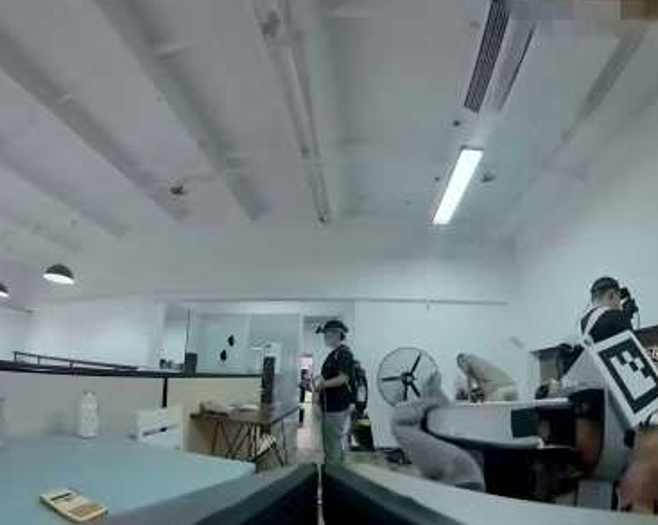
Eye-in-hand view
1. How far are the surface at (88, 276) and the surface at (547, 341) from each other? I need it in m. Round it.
8.0 m
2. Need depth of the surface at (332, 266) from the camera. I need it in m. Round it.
4.1 m
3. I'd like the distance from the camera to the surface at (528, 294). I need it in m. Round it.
3.4 m
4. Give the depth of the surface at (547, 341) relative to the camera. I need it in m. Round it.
2.8 m
